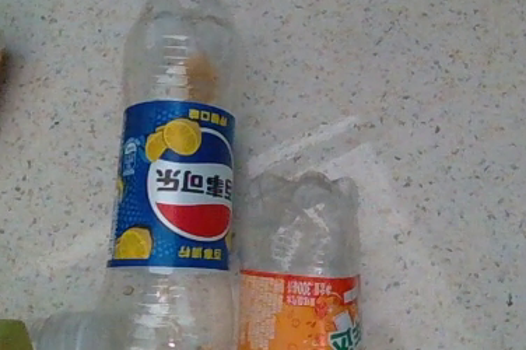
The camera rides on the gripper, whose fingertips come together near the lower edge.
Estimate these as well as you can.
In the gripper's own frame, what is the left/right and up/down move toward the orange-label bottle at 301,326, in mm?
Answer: Right 2 mm, down 99 mm
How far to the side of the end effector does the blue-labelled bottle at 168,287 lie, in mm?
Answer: Left 56 mm
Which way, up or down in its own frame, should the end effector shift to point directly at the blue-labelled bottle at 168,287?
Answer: Down
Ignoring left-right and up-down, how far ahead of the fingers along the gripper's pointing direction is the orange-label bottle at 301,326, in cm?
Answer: 10.4 cm
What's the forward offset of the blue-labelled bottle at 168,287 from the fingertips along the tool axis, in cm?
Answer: 11.6 cm
